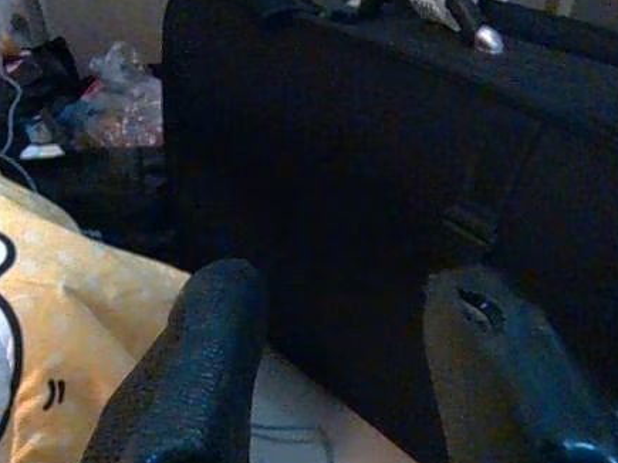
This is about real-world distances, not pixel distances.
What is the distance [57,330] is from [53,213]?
0.415ft

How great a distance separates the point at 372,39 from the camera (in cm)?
56.1

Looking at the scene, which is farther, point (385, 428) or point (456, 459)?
point (385, 428)

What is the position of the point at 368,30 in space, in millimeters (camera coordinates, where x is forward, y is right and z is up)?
(585, 59, 201)

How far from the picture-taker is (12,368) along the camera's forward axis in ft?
1.171

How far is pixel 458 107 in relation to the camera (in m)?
0.518

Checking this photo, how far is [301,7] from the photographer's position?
61.9 cm

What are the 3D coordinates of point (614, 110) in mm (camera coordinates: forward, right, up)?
(477, 249, 99)

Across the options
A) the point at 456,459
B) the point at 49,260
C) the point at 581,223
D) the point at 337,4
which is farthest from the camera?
the point at 337,4

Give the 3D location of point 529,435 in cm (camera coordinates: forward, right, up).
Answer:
(6.2, 2.4, -2.2)

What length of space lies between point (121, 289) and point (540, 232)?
35.5 centimetres

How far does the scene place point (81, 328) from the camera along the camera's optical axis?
398 millimetres

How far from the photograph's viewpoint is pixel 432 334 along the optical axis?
0.305ft

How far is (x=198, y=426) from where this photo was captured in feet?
0.195

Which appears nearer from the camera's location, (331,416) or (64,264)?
(64,264)

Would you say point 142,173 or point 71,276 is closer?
point 71,276

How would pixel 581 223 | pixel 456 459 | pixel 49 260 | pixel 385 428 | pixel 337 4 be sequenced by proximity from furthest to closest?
pixel 385 428 → pixel 337 4 → pixel 581 223 → pixel 49 260 → pixel 456 459

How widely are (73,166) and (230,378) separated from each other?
1030 mm

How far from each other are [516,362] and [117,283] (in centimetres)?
40.8

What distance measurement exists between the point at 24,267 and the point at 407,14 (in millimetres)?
465

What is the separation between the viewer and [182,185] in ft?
3.039

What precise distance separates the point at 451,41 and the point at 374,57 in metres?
0.077

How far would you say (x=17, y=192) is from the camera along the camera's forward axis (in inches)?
17.77
